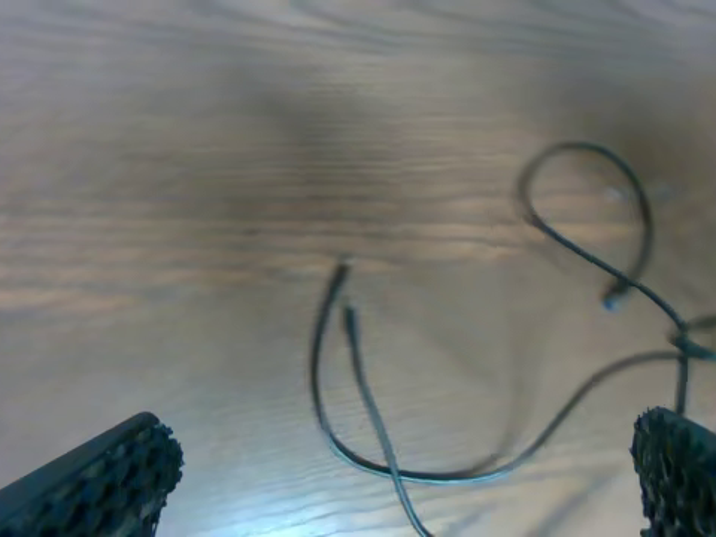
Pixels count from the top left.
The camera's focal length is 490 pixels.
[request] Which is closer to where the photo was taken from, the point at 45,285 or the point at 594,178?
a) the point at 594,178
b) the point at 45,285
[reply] b
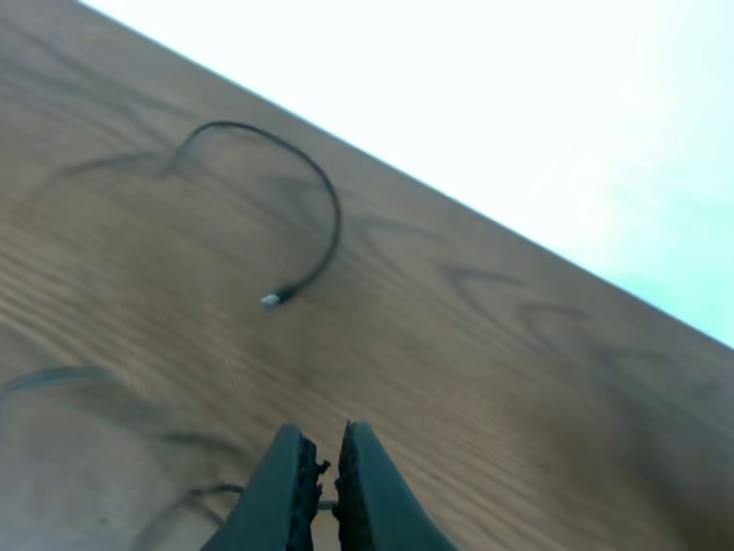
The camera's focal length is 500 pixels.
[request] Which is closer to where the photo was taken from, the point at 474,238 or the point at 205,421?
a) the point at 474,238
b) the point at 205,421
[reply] b
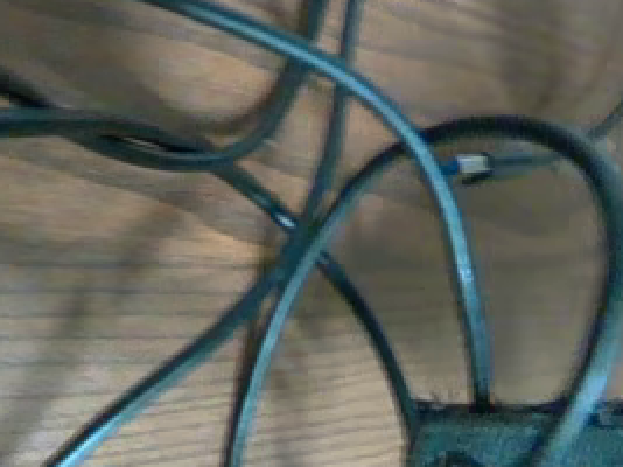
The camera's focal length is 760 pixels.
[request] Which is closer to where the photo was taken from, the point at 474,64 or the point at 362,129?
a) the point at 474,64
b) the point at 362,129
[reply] b
